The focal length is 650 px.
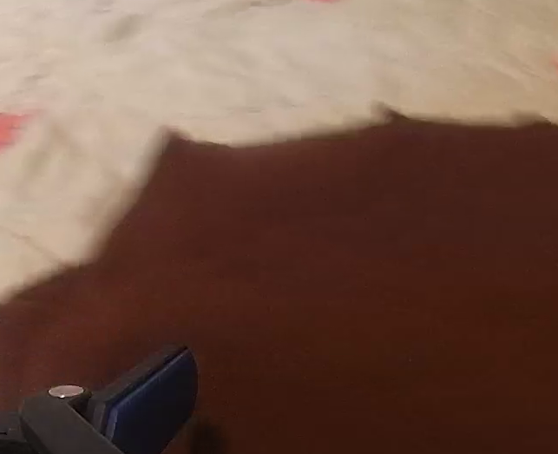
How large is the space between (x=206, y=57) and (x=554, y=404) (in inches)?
12.51

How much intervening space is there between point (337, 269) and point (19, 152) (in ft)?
0.612

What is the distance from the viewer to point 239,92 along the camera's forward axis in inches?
15.01

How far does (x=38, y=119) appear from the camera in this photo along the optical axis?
1.164 ft

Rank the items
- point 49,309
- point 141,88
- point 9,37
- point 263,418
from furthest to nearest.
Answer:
point 9,37 → point 141,88 → point 49,309 → point 263,418

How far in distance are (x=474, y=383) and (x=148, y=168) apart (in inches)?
7.36

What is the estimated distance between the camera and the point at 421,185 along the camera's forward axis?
296 mm

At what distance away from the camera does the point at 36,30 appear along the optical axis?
0.475 m

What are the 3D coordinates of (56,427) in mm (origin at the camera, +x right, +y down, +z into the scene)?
(-34, 30, 91)

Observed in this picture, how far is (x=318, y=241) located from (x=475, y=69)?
0.217m

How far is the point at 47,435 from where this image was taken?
3.49 inches

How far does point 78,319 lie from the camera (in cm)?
23.1

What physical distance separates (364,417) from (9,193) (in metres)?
0.203

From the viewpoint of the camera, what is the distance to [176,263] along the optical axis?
25.6 cm

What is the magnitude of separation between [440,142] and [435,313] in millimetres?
129

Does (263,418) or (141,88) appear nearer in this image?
(263,418)

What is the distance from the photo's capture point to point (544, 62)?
0.427 metres

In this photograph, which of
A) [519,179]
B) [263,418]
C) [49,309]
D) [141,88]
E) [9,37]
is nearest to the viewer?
[263,418]

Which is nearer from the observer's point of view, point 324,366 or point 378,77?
point 324,366

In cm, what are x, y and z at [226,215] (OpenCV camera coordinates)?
(-2.3, -0.5, 28.1)

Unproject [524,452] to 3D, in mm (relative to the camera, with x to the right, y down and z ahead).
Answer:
(71, 68, 175)

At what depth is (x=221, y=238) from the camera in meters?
0.269

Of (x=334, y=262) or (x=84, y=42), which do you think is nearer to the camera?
(x=334, y=262)
